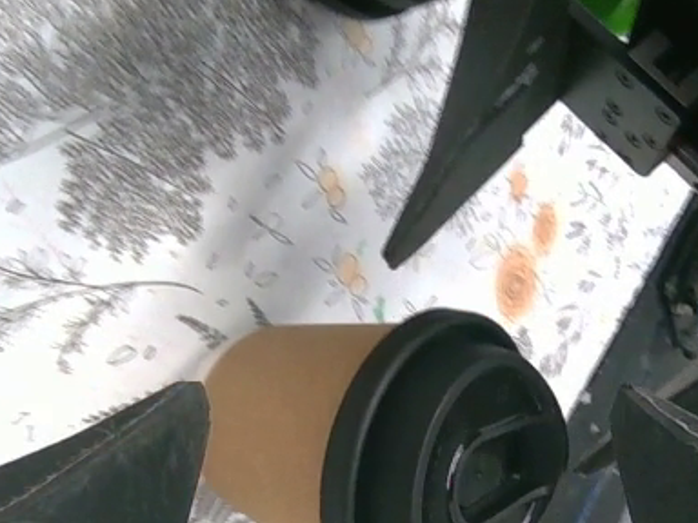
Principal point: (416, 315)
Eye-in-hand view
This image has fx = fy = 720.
[request] Can you work out the 3D position of the lid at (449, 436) relative to the camera? Please use x right, y down, z forward and give the numbers in m.
[reply] 0.008, 0.030, 0.179
[request] If the gripper had to move its fingertip point to the cup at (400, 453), what x, y, z displacement in m along the camera axes (x right, y down, z forward) would that be?
[reply] -0.002, 0.015, 0.020
